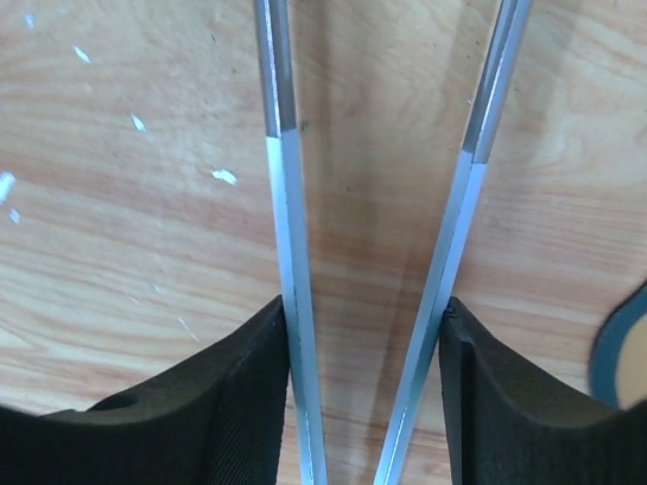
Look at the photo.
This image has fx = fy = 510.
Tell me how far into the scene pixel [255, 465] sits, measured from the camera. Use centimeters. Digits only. 10.6
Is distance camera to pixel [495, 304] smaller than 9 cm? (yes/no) No.
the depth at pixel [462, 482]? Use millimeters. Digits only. 100
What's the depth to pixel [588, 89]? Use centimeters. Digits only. 13.0
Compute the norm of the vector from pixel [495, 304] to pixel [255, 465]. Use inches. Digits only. 3.3
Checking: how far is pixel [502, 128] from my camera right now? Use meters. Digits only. 0.135
